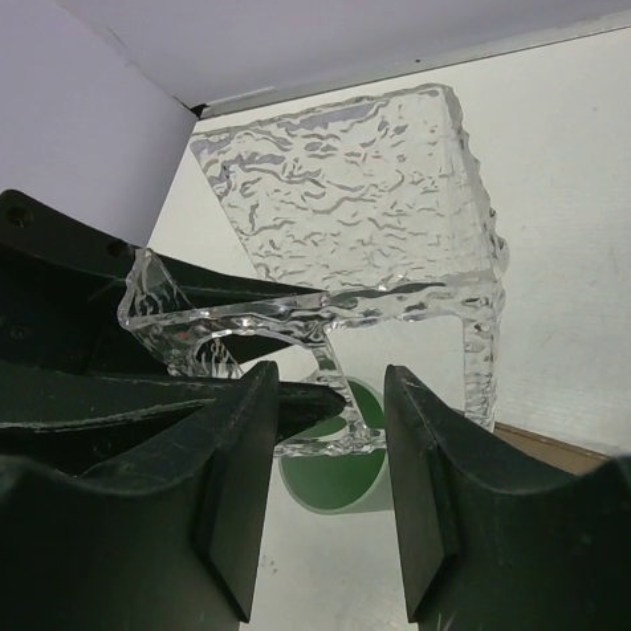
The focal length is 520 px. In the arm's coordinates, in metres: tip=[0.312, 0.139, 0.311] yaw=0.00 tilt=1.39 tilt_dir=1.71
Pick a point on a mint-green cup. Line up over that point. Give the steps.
Mint-green cup: pixel (349, 484)
Going straight down, the gripper lands at: (575, 499)
Error right in the picture ≈ -0.132 m
Error up in the picture ≈ 0.009 m
Picture right, in the arm's axes = (cos(yaw), sin(yaw)) = (cos(0.00), sin(0.00)) = (1.000, 0.000)
Picture up, in the arm's axes = (-sin(yaw), cos(yaw)) = (0.000, 1.000)
Move = error right × picture right + error up × picture up = -0.132 × (1.000, 0.000) + 0.009 × (0.000, 1.000) = (-0.132, 0.009) m
New position = tip + move = (0.312, 0.139) + (-0.132, 0.009) = (0.180, 0.148) m
Length of the move = √((-0.132)² + 0.009²) = 0.132 m
Lined up already (within 0.02 m)? 0.132 ≥ 0.02, so no
